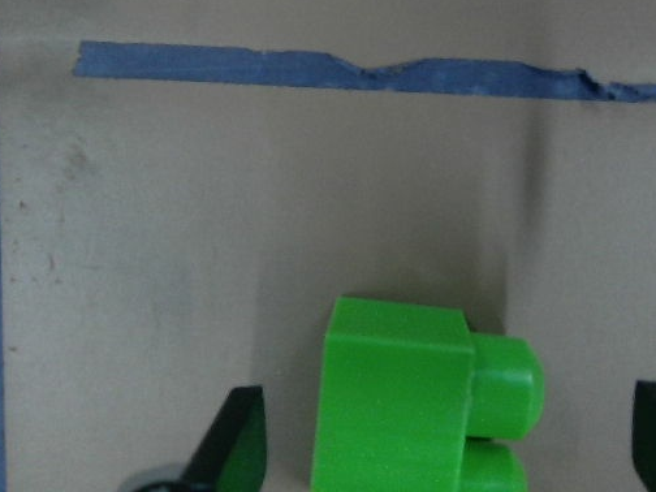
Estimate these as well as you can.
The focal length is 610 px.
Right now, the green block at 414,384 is 1.5 cm from the gripper tips.
